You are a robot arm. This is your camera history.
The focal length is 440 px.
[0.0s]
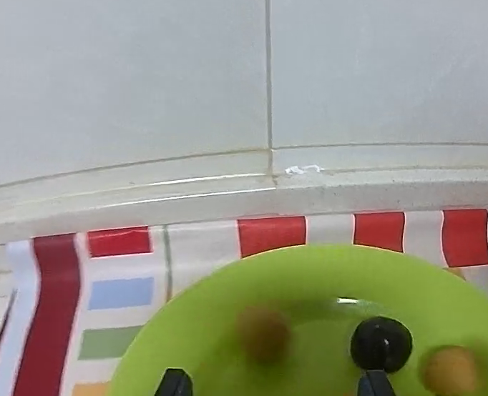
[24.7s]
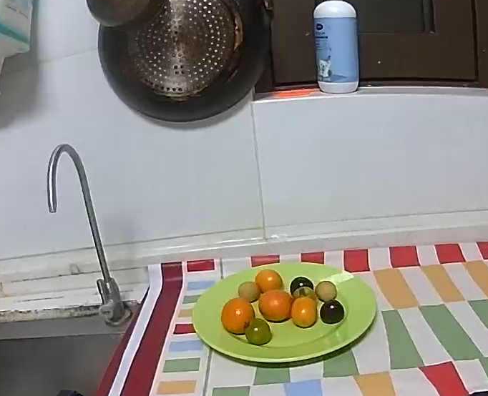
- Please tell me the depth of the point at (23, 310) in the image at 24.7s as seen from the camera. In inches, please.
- 24.7 inches
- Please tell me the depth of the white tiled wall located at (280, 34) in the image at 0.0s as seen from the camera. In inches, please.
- 8.8 inches
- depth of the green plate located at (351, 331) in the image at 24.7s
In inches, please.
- 17.6 inches
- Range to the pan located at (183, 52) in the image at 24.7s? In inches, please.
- 21.1 inches
